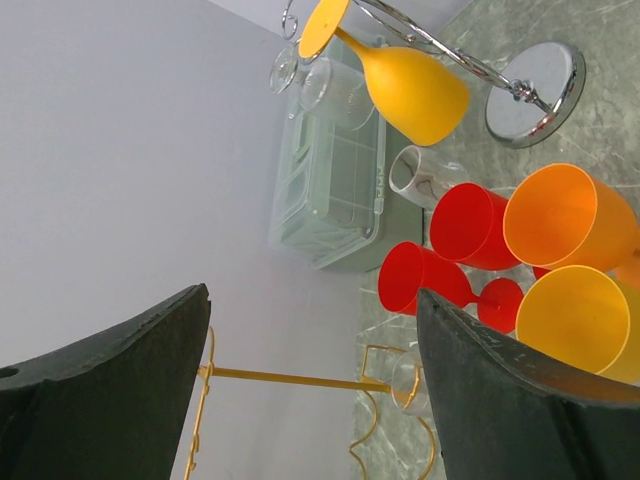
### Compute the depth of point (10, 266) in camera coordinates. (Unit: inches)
25 in.

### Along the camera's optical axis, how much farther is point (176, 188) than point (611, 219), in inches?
18 in.

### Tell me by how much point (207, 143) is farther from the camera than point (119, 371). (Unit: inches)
29 in.

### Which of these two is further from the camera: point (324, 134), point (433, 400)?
Point (324, 134).

